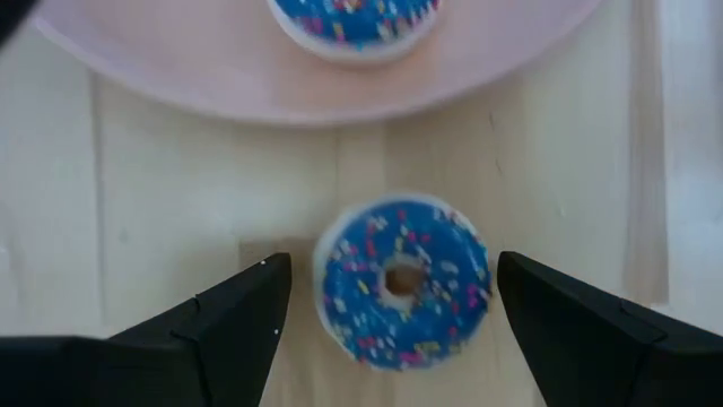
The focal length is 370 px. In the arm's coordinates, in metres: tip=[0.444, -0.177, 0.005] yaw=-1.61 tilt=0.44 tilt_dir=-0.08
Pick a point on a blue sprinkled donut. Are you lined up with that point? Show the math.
Blue sprinkled donut: at (400, 332)
Where the gripper would land: (398, 271)
Error right in the image ~ -0.001 m
Error up in the image ~ -0.014 m
Image right, in the arm's axes = (cos(yaw), sin(yaw)) = (cos(-1.61), sin(-1.61)) = (-0.039, -0.999)
Image up, in the arm's axes = (-sin(yaw), cos(yaw)) = (0.999, -0.039)
Move = error right * image right + error up * image up = -0.001 * (-0.039, -0.999) + (-0.014) * (0.999, -0.039) = (-0.014, 0.002) m
Goal = tip + move = (0.444, -0.177) + (-0.014, 0.002) = (0.430, -0.175) m
Length of the move = sqrt((-0.014)**2 + 0.002**2) = 0.014 m
Lined up (within 0.02 m)? 0.014 < 0.02, so yes
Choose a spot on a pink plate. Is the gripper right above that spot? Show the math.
Pink plate: at (205, 54)
Where the gripper would land: (398, 271)
Error right in the image ~ -0.052 m
Error up in the image ~ 0.058 m
Image right, in the arm's axes = (cos(yaw), sin(yaw)) = (cos(-1.61), sin(-1.61)) = (-0.039, -0.999)
Image up, in the arm's axes = (-sin(yaw), cos(yaw)) = (0.999, -0.039)
Move = error right * image right + error up * image up = -0.052 * (-0.039, -0.999) + 0.058 * (0.999, -0.039) = (0.060, 0.050) m
Goal = tip + move = (0.444, -0.177) + (0.060, 0.050) = (0.504, -0.127) m
Length of the move = sqrt(0.060**2 + 0.050**2) = 0.078 m
Lined up (within 0.02 m)? 0.078 >= 0.02, so no
